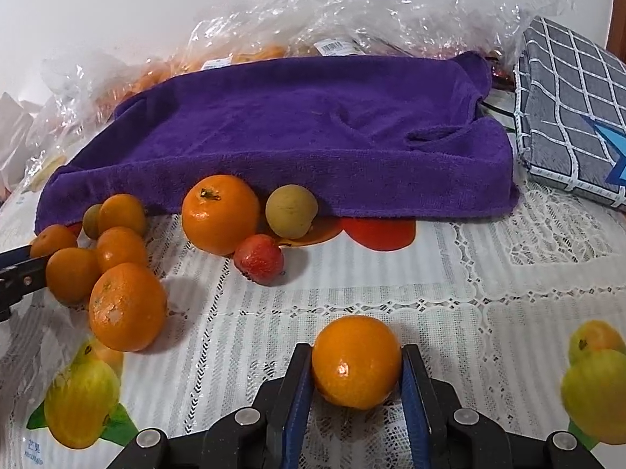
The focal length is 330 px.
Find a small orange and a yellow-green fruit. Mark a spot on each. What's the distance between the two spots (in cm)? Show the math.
Small orange: pixel (355, 354), depth ≈ 10.3 cm
Yellow-green fruit: pixel (292, 208), depth ≈ 15.9 cm
Gap across the image ≈ 6.5 cm
Depth gap = 15.9 - 10.3 = 5.6 cm
Distance = √(gap across the image² + depth gap²) = √(6.5² + 5.6²) = 8.6 cm
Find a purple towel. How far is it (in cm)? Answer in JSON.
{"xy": [382, 136], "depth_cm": 22.4}
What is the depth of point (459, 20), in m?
0.274
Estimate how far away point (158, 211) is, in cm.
19.0
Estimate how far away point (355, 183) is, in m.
0.165
